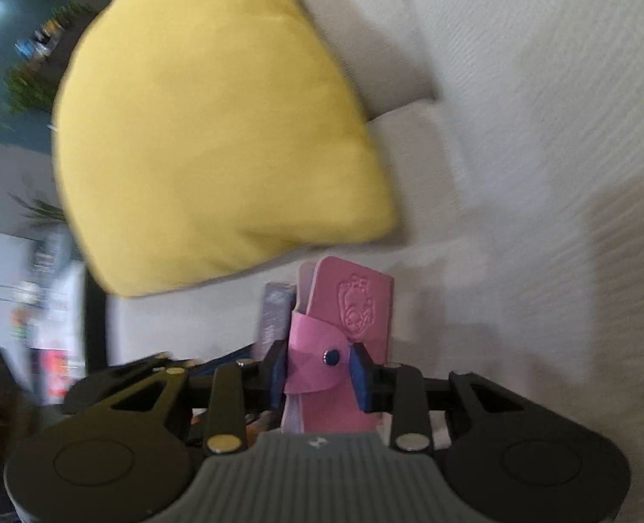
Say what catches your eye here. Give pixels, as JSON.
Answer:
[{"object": "box", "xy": [276, 311]}]

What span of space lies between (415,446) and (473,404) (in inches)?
0.95

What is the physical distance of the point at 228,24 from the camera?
0.157 metres

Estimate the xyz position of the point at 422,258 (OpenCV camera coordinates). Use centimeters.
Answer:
(7.0, -0.2, 21.3)

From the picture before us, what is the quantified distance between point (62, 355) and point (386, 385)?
3.814ft

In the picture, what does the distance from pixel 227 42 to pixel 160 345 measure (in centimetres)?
37.6

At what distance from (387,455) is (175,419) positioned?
5.2 centimetres

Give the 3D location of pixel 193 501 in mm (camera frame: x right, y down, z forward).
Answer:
(-21, 38, 37)

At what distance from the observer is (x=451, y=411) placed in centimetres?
7.9

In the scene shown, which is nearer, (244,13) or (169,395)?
(169,395)

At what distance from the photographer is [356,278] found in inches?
5.63

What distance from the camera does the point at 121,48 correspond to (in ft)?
0.579

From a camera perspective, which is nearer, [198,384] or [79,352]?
[198,384]

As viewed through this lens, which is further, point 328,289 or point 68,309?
point 68,309

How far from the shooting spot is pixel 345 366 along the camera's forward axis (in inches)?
5.07

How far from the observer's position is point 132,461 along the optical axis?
0.043 metres

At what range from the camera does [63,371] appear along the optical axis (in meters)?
0.750

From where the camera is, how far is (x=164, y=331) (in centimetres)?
38.2
